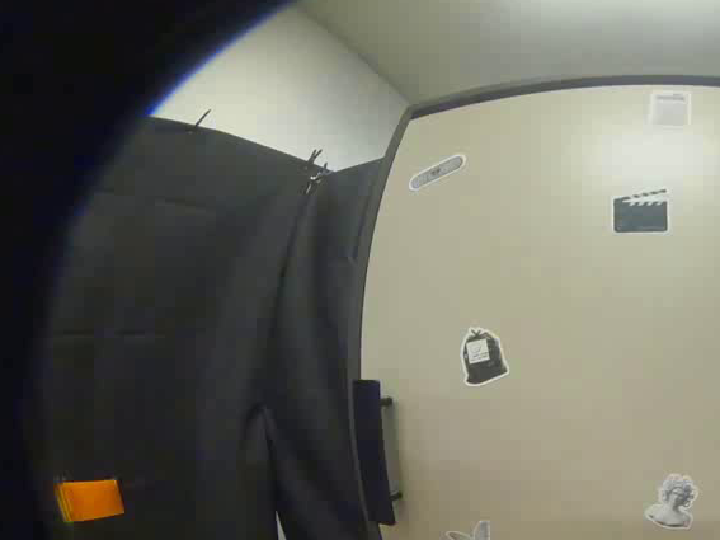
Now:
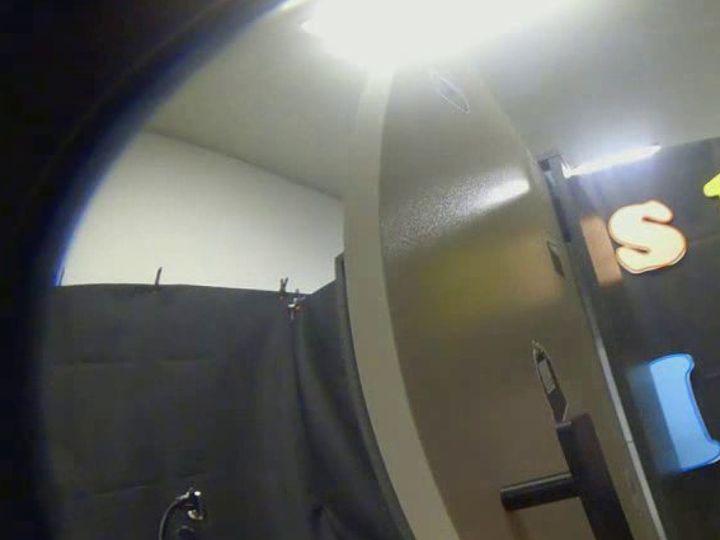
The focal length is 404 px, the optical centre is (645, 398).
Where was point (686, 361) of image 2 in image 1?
out of view
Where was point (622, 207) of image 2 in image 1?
out of view
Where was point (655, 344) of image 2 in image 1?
hidden
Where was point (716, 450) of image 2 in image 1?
out of view
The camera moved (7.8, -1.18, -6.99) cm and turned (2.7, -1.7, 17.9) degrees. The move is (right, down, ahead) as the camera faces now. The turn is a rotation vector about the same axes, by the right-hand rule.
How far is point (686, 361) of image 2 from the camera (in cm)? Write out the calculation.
Match in image 1: out of view, so can't triangulate
Depth by eye ≈ 82.1 cm
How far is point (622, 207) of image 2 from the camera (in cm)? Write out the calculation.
Match in image 1: out of view, so can't triangulate
Depth by eye ≈ 86.4 cm
